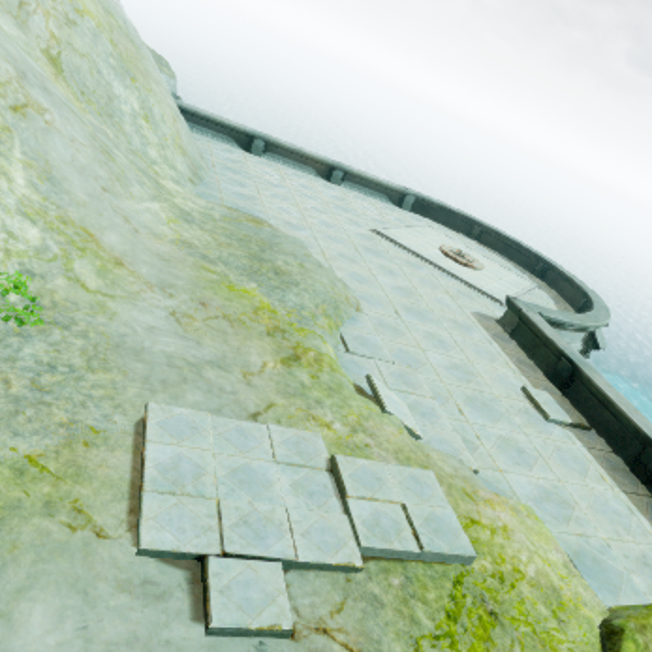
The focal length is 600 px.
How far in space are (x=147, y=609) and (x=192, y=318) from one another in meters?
5.82

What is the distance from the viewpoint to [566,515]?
10.3 m

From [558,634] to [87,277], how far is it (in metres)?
8.45

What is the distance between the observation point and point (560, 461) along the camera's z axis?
12079 millimetres

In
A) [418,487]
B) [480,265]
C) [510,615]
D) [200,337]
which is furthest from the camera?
[480,265]

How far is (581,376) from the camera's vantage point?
1509 cm

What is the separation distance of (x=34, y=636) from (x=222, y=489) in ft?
7.93

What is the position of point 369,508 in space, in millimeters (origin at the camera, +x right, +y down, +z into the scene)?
(545, 2270, 7174)

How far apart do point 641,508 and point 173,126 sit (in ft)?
55.7

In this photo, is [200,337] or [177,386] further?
[200,337]

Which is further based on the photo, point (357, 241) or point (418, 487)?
point (357, 241)

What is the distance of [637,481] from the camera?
12594 mm

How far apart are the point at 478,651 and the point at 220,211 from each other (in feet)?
44.7

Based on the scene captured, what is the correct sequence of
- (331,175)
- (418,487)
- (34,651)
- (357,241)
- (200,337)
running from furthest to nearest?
(331,175)
(357,241)
(200,337)
(418,487)
(34,651)

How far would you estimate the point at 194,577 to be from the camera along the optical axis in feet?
18.4

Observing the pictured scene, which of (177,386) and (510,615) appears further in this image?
(177,386)

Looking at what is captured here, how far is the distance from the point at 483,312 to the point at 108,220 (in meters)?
12.1

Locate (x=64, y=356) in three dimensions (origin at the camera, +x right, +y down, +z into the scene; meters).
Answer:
(-3.36, 0.44, 7.94)

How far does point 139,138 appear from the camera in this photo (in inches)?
707

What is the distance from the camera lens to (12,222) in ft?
31.2

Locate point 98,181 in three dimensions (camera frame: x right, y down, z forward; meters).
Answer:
(-4.49, -2.78, 12.63)

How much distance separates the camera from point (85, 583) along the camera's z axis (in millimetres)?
5177

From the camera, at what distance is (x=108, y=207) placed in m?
12.2
